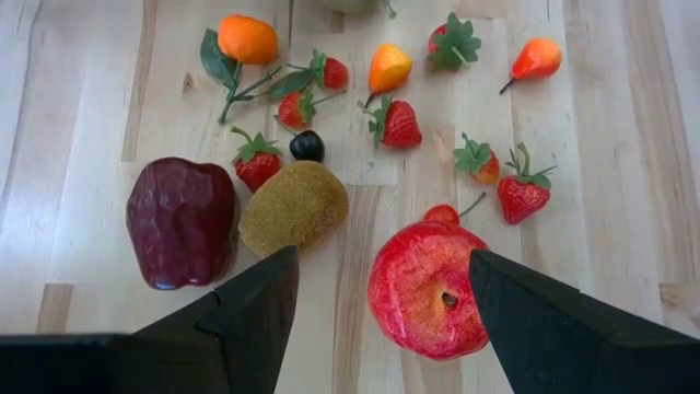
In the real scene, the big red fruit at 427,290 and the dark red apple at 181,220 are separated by 146 mm, point to point.
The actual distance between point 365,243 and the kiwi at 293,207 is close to 68 mm.
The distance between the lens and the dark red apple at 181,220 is 207 mm.
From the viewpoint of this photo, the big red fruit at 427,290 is 183 mm away.
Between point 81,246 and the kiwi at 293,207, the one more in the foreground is the kiwi at 293,207.
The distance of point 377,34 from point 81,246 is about 284 mm.
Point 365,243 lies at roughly 255 mm from the camera.
